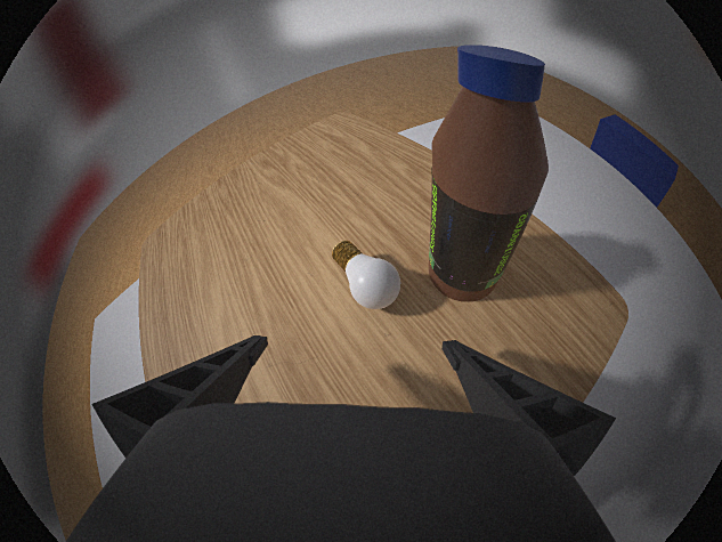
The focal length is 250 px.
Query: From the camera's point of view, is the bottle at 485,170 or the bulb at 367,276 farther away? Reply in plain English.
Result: I think the bulb.
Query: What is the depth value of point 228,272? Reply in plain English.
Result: 204 mm or so.
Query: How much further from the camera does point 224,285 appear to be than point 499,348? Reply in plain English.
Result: Around 66 mm, I think.
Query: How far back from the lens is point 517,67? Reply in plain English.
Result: About 45 mm.
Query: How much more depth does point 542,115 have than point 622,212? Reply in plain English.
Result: Close to 1505 mm.
